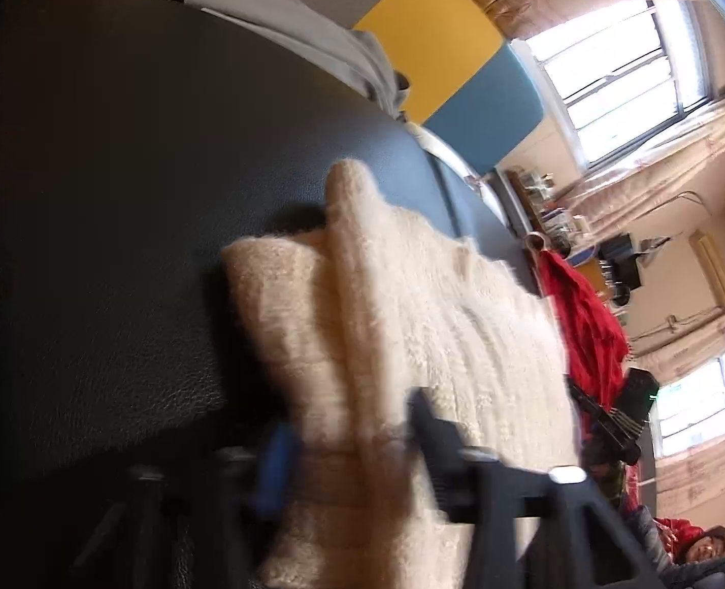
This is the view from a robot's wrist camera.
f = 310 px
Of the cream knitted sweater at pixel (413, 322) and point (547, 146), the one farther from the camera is point (547, 146).
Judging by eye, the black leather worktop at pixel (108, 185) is 10 cm from the camera.
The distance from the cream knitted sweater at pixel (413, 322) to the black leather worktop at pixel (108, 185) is 16 cm.
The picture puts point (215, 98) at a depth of 17 cm.
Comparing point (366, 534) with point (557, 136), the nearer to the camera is point (366, 534).
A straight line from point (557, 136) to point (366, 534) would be 181 cm long.
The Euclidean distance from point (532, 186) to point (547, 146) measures 26 cm.
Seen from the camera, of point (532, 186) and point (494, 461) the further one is point (532, 186).
